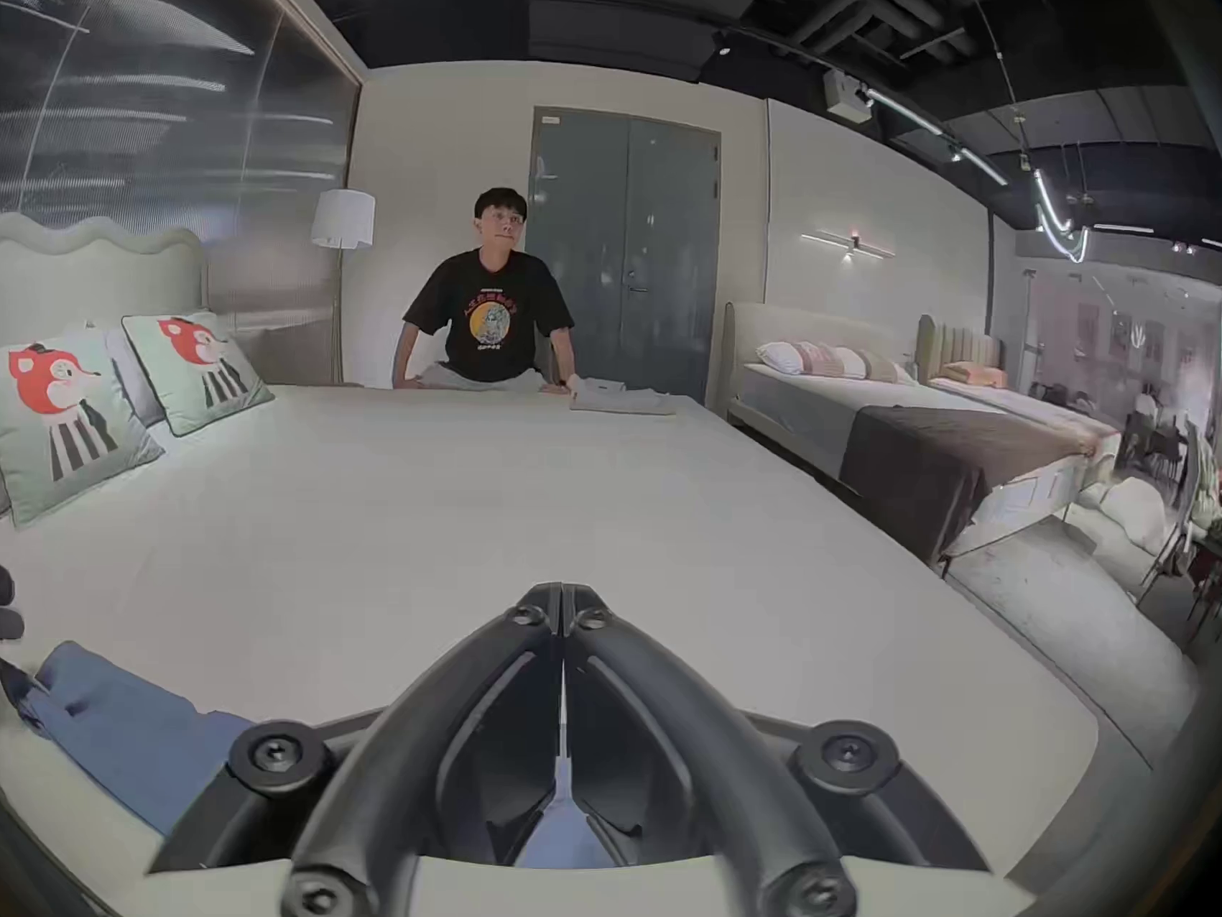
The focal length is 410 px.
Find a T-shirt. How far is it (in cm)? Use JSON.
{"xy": [493, 314], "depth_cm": 151.2}
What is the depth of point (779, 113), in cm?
254.8
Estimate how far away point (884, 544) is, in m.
0.491
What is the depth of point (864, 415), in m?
1.523
